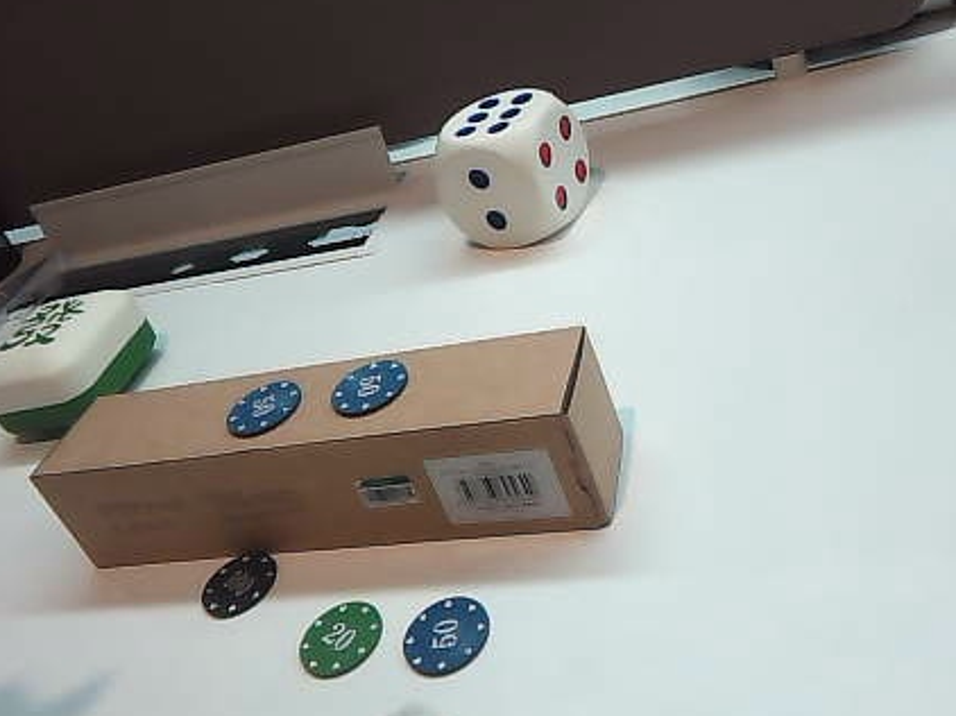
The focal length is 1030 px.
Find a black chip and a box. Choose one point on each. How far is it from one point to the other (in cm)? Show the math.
Black chip: pixel (236, 585), depth ≈ 51.1 cm
Box: pixel (336, 458), depth ≈ 47.5 cm
Difference in the image plane ≈ 8.7 cm
Depth difference = 51.1 − 47.5 = 3.6 cm
Total distance = √(difference in the image plane² + depth difference²) = √(8.7² + 3.6²) = 9.4 cm
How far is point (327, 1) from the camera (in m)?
0.81
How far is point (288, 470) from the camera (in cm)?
48.6
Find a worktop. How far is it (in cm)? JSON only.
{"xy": [950, 467], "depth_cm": 42.6}
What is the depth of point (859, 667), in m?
0.37
